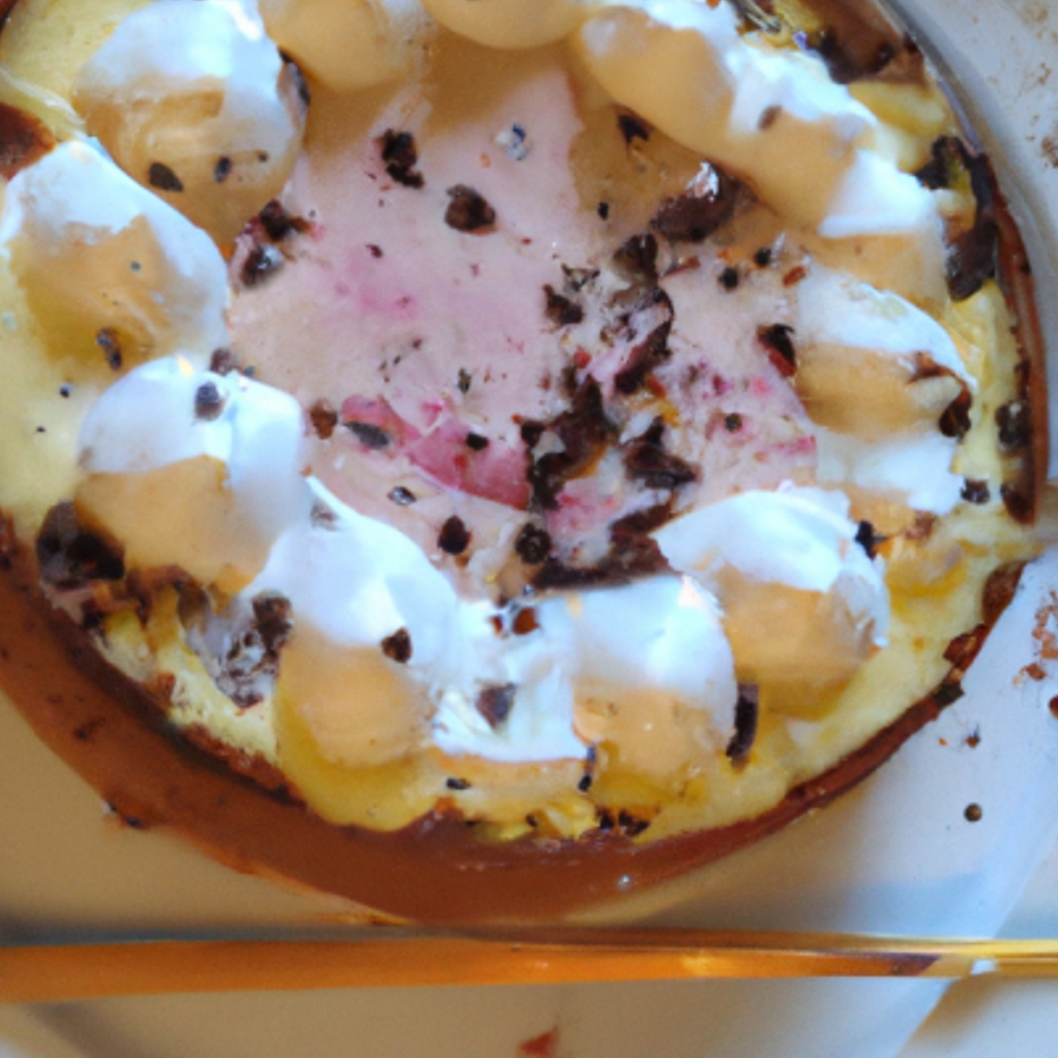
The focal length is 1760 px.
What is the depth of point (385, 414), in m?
0.171
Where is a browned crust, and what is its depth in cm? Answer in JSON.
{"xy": [209, 772], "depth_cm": 16.7}
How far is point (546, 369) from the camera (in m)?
0.174
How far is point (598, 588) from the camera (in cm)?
16.3
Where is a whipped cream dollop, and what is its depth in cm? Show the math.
Pixel: (196, 109)
Edges: (125, 19), (269, 198)
Span in pixels = √((269 − 125)² + (198 − 19)²) = 230 px
True span ≈ 2.1 cm
Depth = focal length × true span ÷ span in pixels = 1760 × 2.1 ÷ 230 = 16.1 cm
